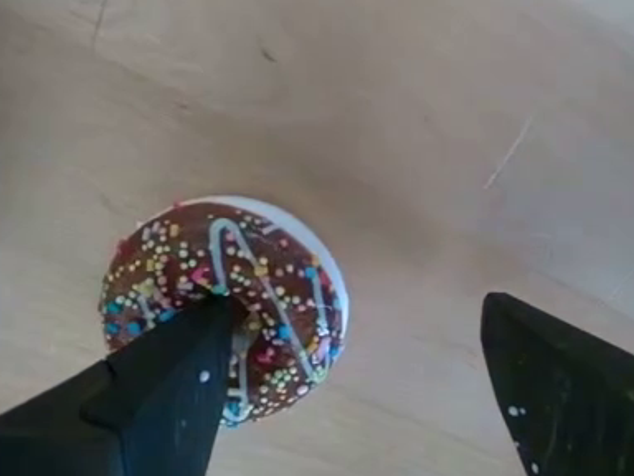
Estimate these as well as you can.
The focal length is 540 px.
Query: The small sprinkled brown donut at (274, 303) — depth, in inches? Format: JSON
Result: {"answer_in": 3.7}
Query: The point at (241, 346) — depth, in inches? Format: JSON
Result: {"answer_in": 3.7}
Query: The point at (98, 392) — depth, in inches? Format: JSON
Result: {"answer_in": 2.5}
